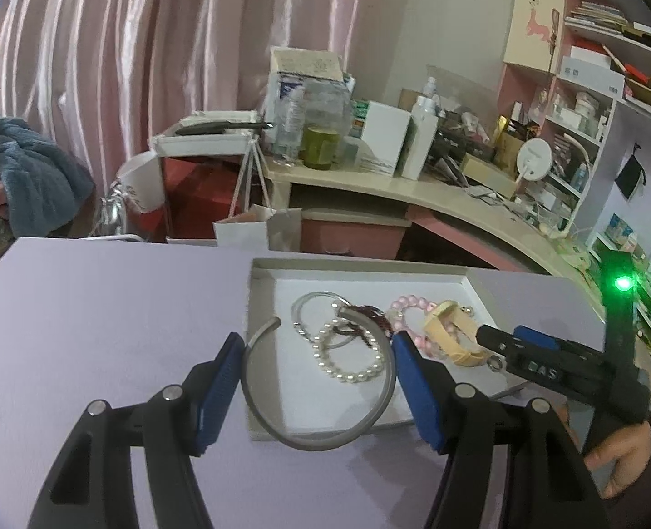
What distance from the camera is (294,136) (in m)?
0.587

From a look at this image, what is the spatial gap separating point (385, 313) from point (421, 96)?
84.6cm

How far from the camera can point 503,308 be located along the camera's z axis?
0.350 metres

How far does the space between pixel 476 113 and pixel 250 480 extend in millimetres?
1239

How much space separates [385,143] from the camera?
25.98 inches

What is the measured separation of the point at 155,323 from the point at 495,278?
0.487 m

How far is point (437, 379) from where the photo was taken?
7.9 cm

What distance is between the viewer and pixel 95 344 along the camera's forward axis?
192mm

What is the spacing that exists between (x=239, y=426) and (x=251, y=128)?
55.1cm

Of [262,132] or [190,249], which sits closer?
[190,249]

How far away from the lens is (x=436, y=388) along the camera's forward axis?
0.244 feet

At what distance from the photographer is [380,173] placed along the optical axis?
2.331 ft

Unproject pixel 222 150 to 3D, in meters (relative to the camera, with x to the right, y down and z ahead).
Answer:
(-0.203, -0.227, 0.491)

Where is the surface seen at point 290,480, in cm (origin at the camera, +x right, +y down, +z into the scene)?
(-2.4, 15.4, 15.4)

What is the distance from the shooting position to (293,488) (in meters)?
0.150

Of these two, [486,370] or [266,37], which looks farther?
[266,37]

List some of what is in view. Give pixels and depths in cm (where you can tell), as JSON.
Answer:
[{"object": "white paper bag", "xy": [253, 231], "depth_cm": 55.0}, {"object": "cream strap band", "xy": [452, 335]}, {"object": "white tray", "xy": [366, 276], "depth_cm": 33.5}, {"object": "grey open bangle", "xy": [321, 440]}, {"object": "pink bead bracelet", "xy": [407, 304]}, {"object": "pearl bracelet", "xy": [348, 374]}]

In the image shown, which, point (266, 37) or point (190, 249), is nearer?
point (190, 249)
